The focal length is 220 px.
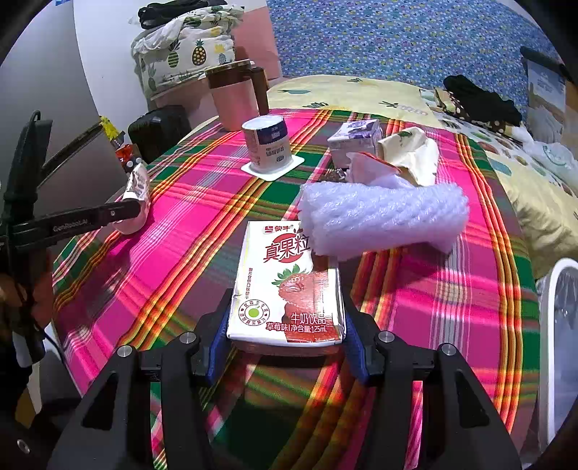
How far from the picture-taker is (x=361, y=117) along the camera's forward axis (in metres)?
0.343

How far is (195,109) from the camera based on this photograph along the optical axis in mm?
892

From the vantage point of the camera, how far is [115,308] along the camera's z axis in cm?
15.0

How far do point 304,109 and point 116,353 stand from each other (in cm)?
47.7

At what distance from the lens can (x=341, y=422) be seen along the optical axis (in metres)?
0.086

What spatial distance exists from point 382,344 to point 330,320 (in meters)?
0.026

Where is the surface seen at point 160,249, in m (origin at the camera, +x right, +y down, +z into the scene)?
(-0.119, 0.009, 0.193)

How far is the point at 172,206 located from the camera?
0.240 metres

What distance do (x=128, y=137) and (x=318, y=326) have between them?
127.2 centimetres

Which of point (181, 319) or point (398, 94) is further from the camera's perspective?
point (398, 94)

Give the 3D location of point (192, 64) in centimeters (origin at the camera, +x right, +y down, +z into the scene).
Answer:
(-40.3, -77.6, 69.5)

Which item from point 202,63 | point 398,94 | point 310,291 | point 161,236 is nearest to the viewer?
point 310,291

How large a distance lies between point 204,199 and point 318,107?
2.024ft

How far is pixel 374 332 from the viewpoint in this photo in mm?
79

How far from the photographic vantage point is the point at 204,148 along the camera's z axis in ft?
1.128

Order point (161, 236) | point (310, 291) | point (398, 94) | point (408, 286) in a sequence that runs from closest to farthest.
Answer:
1. point (310, 291)
2. point (408, 286)
3. point (161, 236)
4. point (398, 94)

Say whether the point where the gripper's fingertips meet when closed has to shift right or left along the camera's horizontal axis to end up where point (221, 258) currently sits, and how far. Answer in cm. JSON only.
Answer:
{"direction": "left", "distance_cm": 5.1}

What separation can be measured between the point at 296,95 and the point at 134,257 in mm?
929

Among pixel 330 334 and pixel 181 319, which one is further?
pixel 181 319

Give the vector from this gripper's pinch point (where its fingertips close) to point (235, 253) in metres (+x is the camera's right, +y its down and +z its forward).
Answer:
(-0.039, -0.026, 0.049)

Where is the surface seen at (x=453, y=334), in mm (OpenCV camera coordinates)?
(111, 62, 103)

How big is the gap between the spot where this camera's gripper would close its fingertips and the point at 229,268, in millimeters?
59

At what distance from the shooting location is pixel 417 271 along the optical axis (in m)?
0.140

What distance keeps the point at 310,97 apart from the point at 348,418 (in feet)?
3.208

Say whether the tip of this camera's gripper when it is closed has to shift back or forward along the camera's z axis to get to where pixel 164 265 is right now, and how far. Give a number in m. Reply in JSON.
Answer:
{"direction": "forward", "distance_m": 0.049}

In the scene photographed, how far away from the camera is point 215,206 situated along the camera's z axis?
224mm

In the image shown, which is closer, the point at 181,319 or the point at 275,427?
the point at 275,427
